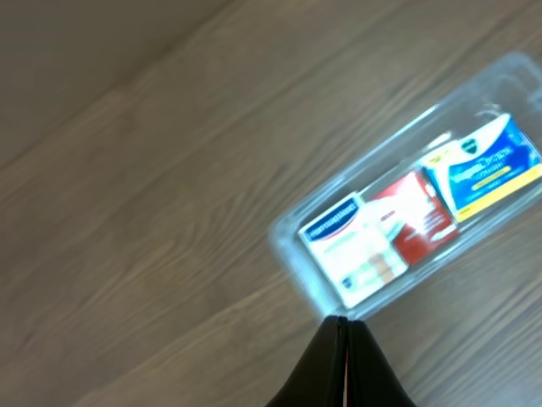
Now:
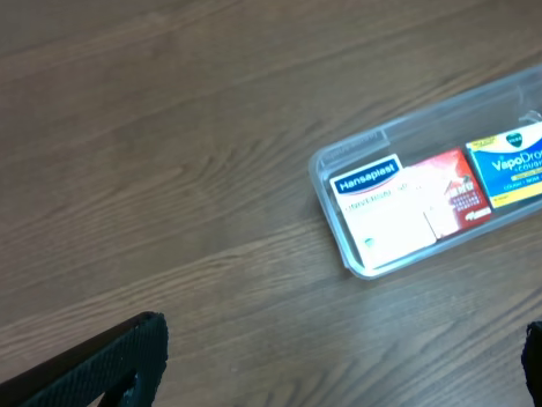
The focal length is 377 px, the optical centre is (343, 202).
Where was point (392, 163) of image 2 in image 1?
[352, 202]
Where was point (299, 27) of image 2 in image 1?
[243, 70]
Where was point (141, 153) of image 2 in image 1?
[137, 233]
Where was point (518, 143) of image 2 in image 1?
[473, 150]
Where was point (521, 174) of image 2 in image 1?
[481, 181]
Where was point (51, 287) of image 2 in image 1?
[100, 365]
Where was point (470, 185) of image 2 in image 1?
[432, 205]
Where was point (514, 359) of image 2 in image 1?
[505, 355]
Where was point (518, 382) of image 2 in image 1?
[510, 376]
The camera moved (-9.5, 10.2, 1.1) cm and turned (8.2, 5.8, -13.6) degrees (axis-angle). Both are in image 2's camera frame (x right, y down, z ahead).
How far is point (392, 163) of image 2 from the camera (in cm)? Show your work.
Match in image 1: (352, 202)
Lens distortion: small
With the camera's turn undone = (352, 202) rotated by (-8.2, -5.8, 13.6) degrees = (307, 254)
Parallax in y = 254 − 163 = 91 px
Pixels from centre = 254 − 202 = 52 px
Depth = (focal length × move down − pixels from centre × move ahead) ÷ parallax = (377 × 10.2 − 52 × 1.1) ÷ 91 = (3845.4 − 57.2) ÷ 91 = 3788.2 ÷ 91 = 41.6 cm
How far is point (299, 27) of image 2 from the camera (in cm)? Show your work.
Match in image 1: (243, 70)
Lens distortion: small
With the camera's turn undone = (243, 70) rotated by (-8.2, -5.8, 13.6) degrees = (234, 101)
Parallax in y = 101 − 27 = 74 px
Pixels from centre = 101 − 202 = -101 px
Depth = (focal length × move down − pixels from centre × move ahead) ÷ parallax = (377 × 10.2 − (-101) × 1.1) ÷ 74 = (3845.4 − (-111.1)) ÷ 74 = 3956.5 ÷ 74 = 53.5 cm
